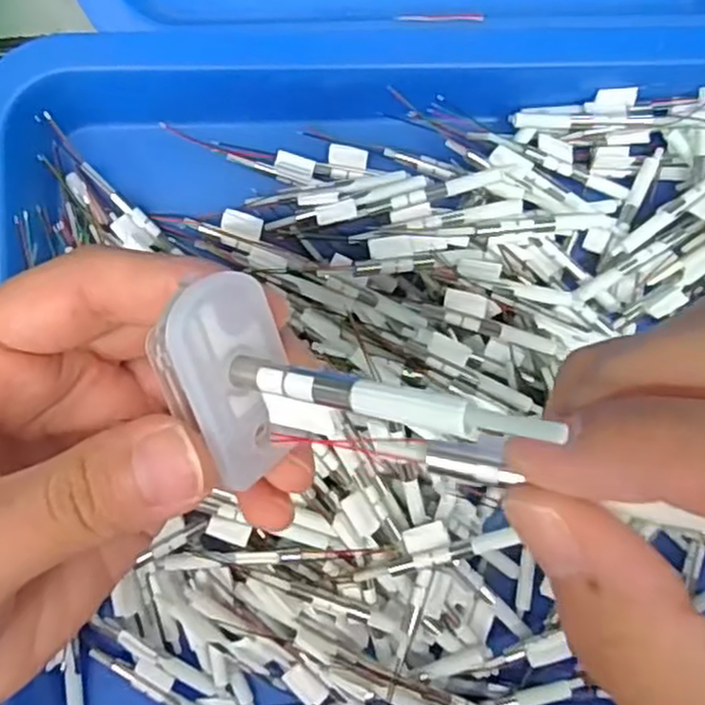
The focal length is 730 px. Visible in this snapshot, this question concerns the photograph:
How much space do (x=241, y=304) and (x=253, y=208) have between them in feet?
0.452

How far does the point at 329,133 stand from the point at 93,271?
0.148 m

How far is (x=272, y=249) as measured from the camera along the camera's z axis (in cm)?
25.3

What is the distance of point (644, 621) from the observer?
110 millimetres

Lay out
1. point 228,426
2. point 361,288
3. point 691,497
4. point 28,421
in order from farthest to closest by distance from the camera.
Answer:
point 361,288 → point 28,421 → point 228,426 → point 691,497

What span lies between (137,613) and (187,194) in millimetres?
150

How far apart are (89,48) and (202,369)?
161 millimetres

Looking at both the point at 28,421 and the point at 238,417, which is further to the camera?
the point at 28,421

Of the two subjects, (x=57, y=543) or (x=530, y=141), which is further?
(x=530, y=141)

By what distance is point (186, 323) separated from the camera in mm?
118

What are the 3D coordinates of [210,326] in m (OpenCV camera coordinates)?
(-0.024, -0.005, 0.122)

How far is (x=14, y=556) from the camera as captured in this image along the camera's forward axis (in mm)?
125

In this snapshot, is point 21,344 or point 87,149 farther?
point 87,149

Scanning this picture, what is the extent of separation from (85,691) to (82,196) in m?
0.174

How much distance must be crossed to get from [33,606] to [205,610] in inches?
3.80

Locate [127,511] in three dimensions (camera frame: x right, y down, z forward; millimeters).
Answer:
(-40, 27, 128)

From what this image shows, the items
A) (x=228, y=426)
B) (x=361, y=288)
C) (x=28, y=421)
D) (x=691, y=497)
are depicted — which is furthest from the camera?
(x=361, y=288)

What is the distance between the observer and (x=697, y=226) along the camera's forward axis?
0.872 feet

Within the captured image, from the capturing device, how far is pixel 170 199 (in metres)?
0.264

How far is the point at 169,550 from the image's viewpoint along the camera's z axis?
252 mm

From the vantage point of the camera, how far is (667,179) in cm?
28.5

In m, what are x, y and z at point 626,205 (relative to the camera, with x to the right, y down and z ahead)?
(0.101, -0.057, 0.276)

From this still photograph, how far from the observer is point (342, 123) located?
0.265 m
